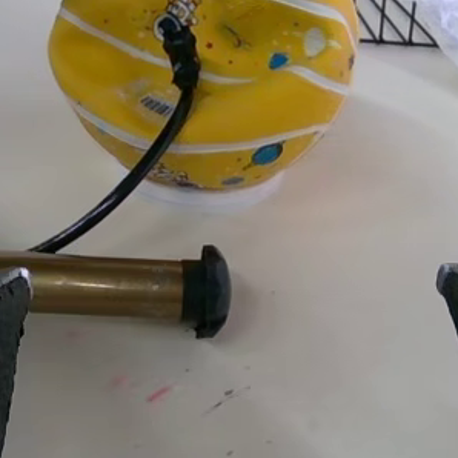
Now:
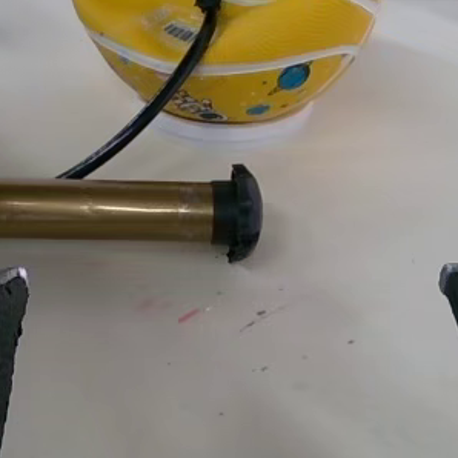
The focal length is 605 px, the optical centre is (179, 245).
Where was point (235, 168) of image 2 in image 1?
[206, 249]
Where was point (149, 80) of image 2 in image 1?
[126, 151]
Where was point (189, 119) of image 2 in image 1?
[164, 184]
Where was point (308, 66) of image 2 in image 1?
[281, 145]
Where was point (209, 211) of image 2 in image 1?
[179, 290]
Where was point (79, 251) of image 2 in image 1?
[51, 322]
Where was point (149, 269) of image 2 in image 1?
[120, 344]
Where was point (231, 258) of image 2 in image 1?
[199, 335]
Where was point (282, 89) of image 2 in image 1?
[256, 165]
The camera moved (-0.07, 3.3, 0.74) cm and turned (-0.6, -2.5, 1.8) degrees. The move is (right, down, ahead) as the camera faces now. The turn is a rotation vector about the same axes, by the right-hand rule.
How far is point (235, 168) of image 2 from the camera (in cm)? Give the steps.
Same point in image 1: (206, 249)
Lens distortion: small
Without the rotation = (206, 249) rotated by (0.6, 2.5, -1.8) degrees = (233, 241)
Shift in y = 241 - 168 = 73 px
Pixels from centre = 241 - 245 = -4 px
Depth = (focal length * move down - pixels from centre * move ahead) / shift = (605 * 3.3 - (-4) * 0.74) / 73 = (1996.5 - (-2.96)) / 73 = 1999.46 / 73 = 27.4 cm
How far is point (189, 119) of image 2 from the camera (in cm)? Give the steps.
Same point in image 1: (164, 184)
Lens distortion: small
Without the rotation = (164, 184) rotated by (0.6, 2.5, -1.8) degrees = (188, 178)
Shift in y = 178 - 119 = 59 px
Pixels from centre = 178 - 245 = -67 px
Depth = (focal length * move down - pixels from centre * move ahead) / shift = (605 * 3.3 - (-67) * 0.74) / 59 = (1996.5 - (-49.58)) / 59 = 2046.08 / 59 = 34.7 cm
